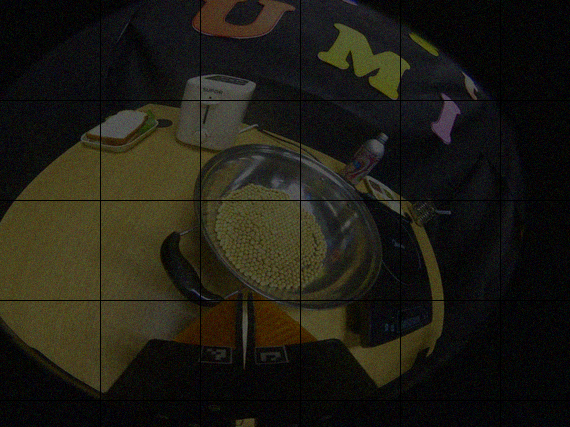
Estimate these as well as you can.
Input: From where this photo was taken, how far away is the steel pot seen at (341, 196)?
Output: 30.2 centimeters.
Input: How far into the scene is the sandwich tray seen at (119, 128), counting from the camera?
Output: 21.9 centimeters.
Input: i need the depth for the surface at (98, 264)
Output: 12.2 centimeters.
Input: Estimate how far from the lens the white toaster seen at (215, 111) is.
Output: 26.8 centimeters.
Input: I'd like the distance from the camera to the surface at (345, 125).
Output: 60.7 centimeters.
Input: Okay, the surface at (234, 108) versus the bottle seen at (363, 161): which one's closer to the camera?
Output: The surface at (234, 108).
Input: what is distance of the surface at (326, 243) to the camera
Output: 28.3 centimeters.
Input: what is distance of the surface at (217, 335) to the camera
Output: 7.7 centimeters.
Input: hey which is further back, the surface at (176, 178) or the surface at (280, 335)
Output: The surface at (176, 178).
